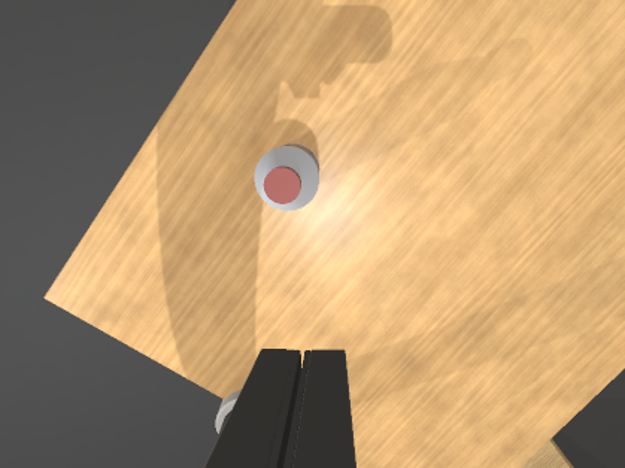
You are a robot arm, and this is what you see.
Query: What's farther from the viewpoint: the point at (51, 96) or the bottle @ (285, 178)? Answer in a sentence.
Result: Between the point at (51, 96) and the bottle @ (285, 178), the one lying at greater depth is the point at (51, 96).
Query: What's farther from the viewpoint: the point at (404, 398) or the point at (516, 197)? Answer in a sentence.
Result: Between the point at (404, 398) and the point at (516, 197), the one lying at greater depth is the point at (404, 398).
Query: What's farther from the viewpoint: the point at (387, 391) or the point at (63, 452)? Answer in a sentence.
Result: Between the point at (387, 391) and the point at (63, 452), the one lying at greater depth is the point at (63, 452).
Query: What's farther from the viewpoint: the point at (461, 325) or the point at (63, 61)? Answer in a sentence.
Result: Between the point at (461, 325) and the point at (63, 61), the one lying at greater depth is the point at (63, 61).
